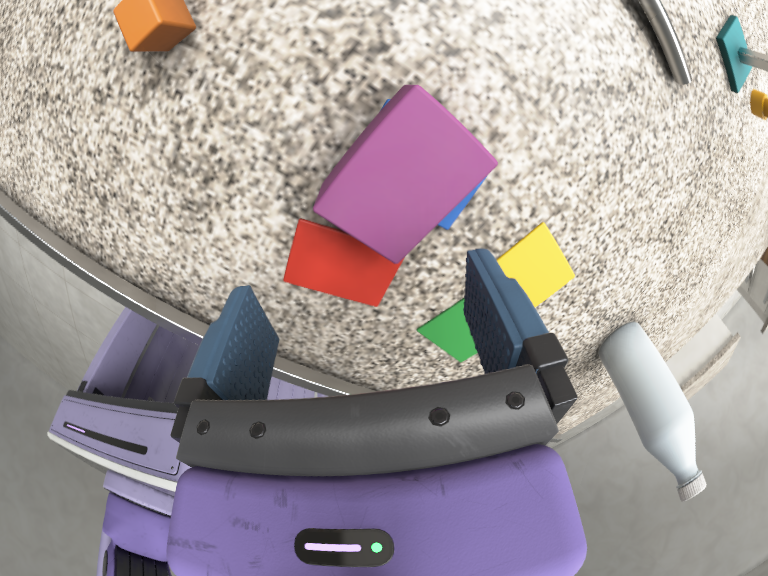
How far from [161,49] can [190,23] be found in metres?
0.020

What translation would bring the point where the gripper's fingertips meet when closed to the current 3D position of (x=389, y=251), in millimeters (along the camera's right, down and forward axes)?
(13, -23, 7)

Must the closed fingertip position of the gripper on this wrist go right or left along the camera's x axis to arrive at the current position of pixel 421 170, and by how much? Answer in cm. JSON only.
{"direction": "right", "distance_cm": 2.6}

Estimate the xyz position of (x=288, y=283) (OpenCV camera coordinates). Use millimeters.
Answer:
(-66, -3, 194)

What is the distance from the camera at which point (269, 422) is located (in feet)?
0.202

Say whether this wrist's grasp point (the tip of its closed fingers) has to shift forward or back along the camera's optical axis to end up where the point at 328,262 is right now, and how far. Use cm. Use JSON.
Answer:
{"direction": "forward", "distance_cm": 5.0}

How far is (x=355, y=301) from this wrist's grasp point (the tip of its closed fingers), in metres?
0.078

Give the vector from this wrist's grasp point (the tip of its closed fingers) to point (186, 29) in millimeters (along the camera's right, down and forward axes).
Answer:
(-86, -131, -54)

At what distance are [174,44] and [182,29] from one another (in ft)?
0.048

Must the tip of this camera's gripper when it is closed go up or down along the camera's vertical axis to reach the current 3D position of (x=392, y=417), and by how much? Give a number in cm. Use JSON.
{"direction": "down", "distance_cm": 2.3}

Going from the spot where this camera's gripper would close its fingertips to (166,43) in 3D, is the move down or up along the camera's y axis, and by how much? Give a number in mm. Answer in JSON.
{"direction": "up", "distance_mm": 126}

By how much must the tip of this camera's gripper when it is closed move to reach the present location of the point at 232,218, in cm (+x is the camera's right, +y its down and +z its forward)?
(-8.3, -4.8, 2.8)

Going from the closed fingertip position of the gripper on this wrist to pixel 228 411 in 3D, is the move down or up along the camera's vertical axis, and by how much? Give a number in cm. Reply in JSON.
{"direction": "down", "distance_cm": 2.7}

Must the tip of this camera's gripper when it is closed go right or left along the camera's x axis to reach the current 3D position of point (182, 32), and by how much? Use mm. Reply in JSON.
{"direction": "left", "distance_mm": 88}

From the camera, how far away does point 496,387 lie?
0.201ft

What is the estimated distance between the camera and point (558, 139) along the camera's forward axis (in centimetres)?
13.6

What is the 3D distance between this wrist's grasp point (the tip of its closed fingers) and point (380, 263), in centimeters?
5.8

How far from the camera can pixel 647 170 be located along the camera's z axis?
0.143 meters

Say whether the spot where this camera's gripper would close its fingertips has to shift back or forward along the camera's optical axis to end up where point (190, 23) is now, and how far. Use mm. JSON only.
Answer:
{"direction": "back", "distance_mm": 54}
